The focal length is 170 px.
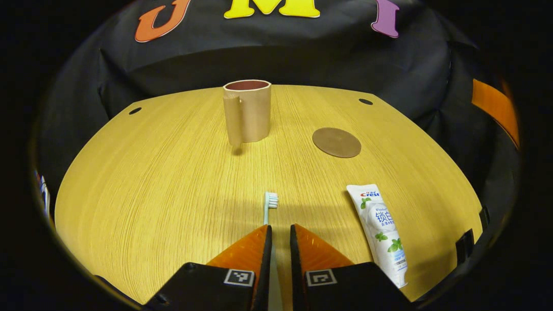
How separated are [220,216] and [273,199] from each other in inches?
2.60

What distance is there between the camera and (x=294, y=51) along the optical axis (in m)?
0.469

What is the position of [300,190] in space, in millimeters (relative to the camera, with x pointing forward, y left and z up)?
(201, -30, -50)

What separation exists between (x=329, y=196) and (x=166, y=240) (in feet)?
0.691

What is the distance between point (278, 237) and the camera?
15.1 cm

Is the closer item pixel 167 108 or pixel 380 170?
pixel 380 170

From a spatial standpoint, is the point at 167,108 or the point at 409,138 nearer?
the point at 409,138

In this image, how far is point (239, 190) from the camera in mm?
197

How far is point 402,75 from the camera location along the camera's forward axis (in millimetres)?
492

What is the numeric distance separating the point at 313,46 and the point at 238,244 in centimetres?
64.8

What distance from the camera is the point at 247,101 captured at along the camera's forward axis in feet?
0.753

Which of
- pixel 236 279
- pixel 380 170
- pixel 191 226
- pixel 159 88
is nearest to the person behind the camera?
pixel 236 279

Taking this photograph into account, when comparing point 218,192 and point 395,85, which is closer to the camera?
point 218,192

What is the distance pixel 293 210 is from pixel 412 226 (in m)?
0.177

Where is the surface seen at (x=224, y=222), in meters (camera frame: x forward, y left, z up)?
(0.161, 0.058, -0.083)

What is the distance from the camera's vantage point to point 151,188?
7.25 inches

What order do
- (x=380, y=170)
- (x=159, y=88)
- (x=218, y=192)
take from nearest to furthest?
(x=218, y=192) → (x=380, y=170) → (x=159, y=88)

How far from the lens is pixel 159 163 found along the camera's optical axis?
224 mm

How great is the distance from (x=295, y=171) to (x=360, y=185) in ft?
0.322

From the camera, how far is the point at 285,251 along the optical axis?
0.138 meters

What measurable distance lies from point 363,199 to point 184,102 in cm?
53.5

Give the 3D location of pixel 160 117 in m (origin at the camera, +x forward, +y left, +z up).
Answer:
(0.353, 0.316, 0.121)

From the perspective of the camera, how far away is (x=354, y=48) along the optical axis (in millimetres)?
451
